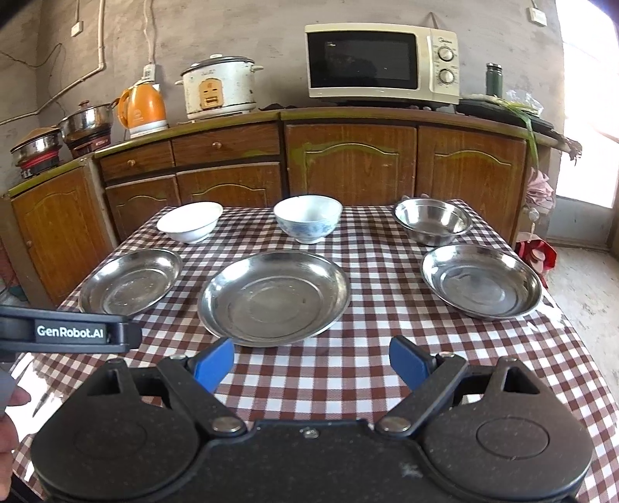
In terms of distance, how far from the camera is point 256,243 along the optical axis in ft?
1.850

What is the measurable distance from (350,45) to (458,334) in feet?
2.639

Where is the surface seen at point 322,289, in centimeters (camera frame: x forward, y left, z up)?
(42.8, -1.7, -2.7)

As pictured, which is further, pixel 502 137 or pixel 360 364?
pixel 502 137

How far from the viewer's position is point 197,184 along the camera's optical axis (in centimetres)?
87.2

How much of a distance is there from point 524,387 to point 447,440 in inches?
1.68

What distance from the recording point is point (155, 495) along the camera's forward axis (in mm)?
33

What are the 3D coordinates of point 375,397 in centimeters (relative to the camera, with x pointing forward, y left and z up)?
(27.1, -6.7, -12.9)

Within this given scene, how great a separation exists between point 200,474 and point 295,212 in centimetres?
56.6

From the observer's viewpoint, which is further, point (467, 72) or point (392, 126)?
point (467, 72)

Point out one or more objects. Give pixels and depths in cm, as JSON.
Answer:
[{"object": "steel bowl", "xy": [432, 221], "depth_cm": 57.9}, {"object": "orange kettle", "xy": [142, 108], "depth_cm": 83.9}, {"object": "microwave", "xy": [381, 62], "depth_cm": 65.7}, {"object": "rice cooker", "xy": [219, 89], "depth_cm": 79.1}]

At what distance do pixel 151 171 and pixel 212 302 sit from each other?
740 mm

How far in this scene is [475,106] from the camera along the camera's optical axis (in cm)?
71.5

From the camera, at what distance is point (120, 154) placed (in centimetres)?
82.7

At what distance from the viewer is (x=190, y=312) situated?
40.5 centimetres

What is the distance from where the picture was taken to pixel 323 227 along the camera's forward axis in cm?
50.2

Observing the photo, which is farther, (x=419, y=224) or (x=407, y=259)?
(x=419, y=224)

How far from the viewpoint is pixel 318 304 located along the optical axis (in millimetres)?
405
